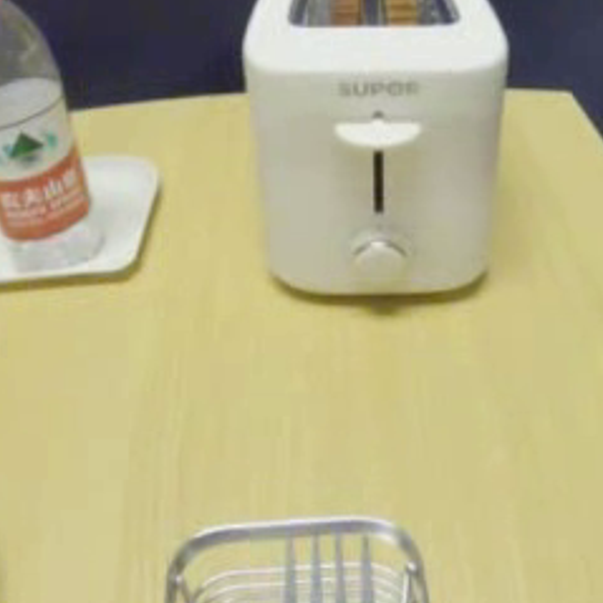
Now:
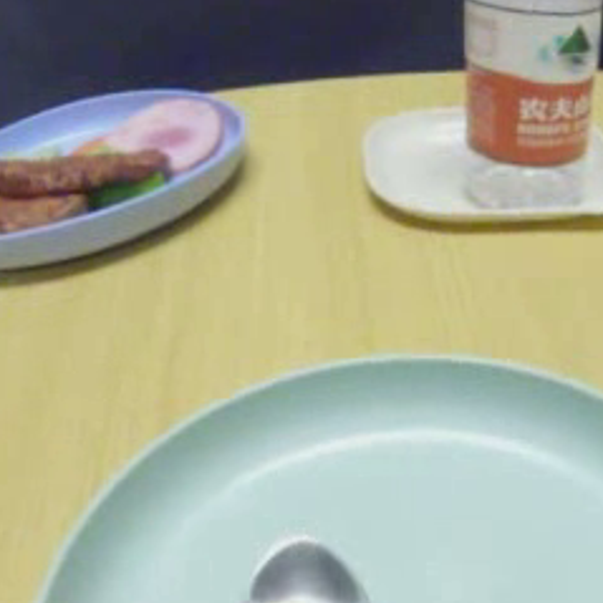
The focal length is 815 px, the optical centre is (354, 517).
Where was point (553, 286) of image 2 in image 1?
[18, 342]
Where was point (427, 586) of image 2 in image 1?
out of view
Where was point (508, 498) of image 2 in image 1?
out of view
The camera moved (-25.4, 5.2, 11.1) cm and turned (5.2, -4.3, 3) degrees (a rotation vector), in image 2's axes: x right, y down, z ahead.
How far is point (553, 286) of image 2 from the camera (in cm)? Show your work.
Match in image 1: (18, 342)
Lens distortion: too large to triangulate
Depth by eye ≈ 34.2 cm
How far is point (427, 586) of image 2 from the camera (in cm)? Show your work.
Match in image 1: out of view, so can't triangulate
Depth by eye ≈ 23.7 cm
